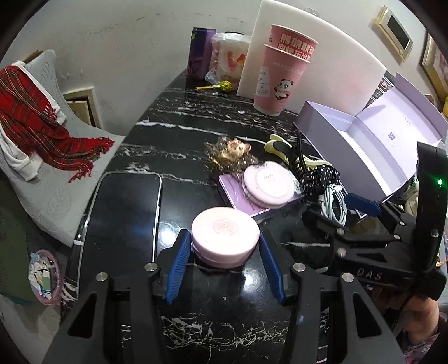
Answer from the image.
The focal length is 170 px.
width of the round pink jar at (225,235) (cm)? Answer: About 4.4 centimeters.
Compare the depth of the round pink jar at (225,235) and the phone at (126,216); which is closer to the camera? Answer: The round pink jar.
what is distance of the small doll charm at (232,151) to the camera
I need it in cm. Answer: About 16.4 centimeters.
